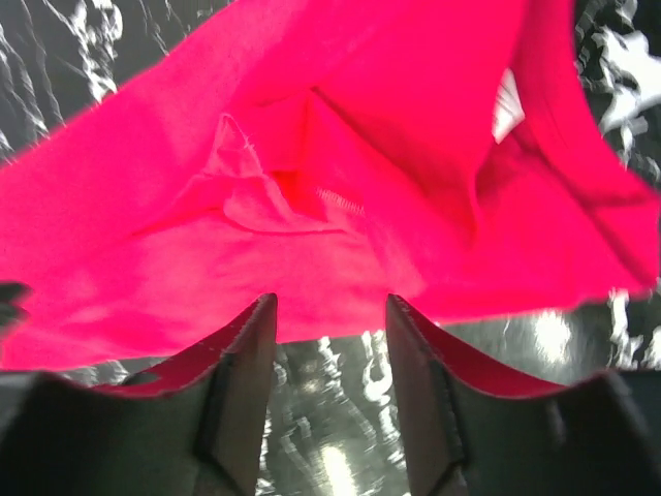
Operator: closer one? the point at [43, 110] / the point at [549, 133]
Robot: Looks like the point at [549, 133].
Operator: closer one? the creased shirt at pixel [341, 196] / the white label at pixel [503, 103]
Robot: Looks like the white label.
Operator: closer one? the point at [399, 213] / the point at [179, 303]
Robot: Looks like the point at [399, 213].
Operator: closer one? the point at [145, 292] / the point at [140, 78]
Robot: Looks like the point at [140, 78].
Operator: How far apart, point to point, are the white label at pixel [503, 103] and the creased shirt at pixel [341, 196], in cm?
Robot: approx 9.9 centimeters
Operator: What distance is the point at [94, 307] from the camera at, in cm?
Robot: Around 40.5 centimeters.
